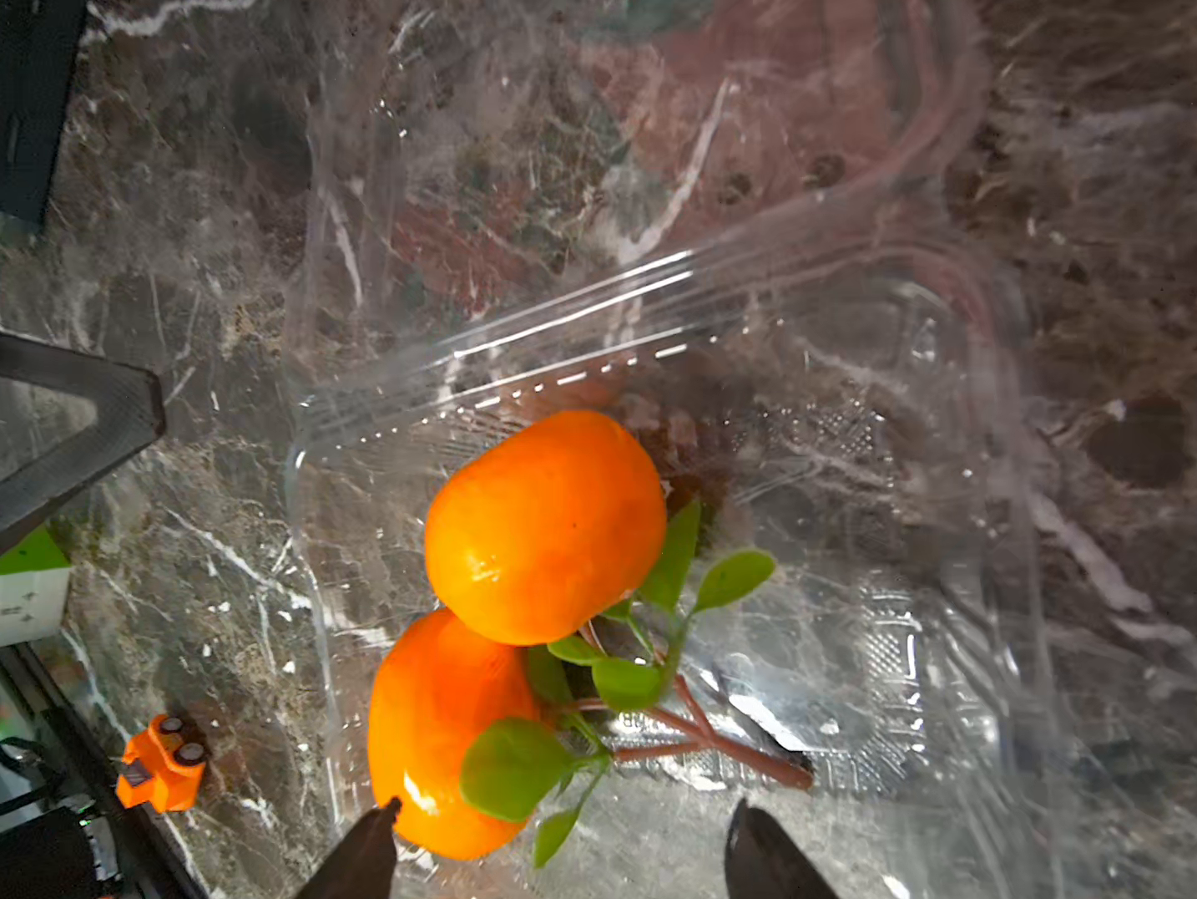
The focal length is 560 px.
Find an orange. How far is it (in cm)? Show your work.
Pixel: (546, 524)
Endpoints: (443, 602), (649, 458)
Size in pixels = √((649 - 443)² + (602 - 458)²) = 251 px
True size ≈ 5.6 cm
Depth = focal length × true size / size in pixels = 560 × 5.6 / 251 = 12.5 cm
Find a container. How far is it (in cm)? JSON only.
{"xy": [796, 349], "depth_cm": 14.6}
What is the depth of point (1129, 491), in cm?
11.7
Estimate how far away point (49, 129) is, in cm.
32.4
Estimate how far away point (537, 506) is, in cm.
11.8
